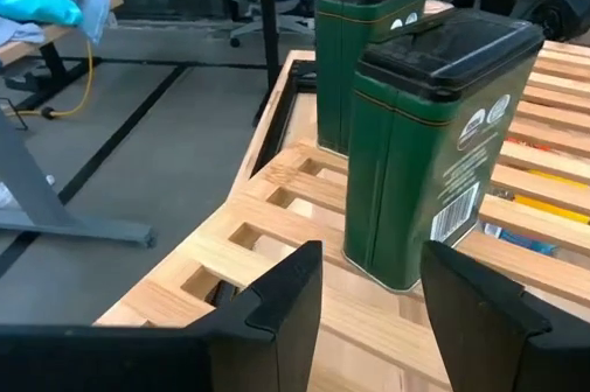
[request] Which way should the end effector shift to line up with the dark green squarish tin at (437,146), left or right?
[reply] Right.
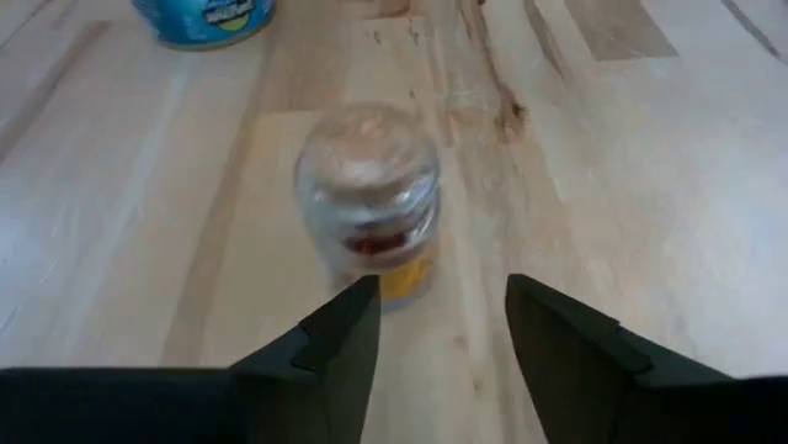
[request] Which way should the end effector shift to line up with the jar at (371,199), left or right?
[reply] Left.
